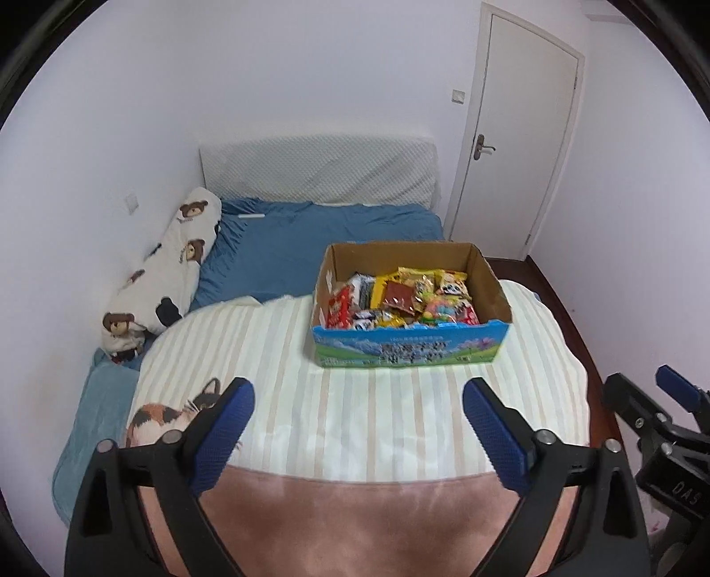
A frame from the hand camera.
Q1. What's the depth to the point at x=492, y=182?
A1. 165.6 centimeters

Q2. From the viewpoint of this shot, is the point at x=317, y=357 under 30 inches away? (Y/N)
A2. Y

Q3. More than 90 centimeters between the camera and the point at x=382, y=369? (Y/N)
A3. N

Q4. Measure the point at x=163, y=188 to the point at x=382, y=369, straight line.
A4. 142.3 centimeters

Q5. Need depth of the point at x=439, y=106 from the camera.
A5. 135.2 centimeters

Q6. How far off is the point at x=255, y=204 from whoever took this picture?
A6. 155.2 centimeters

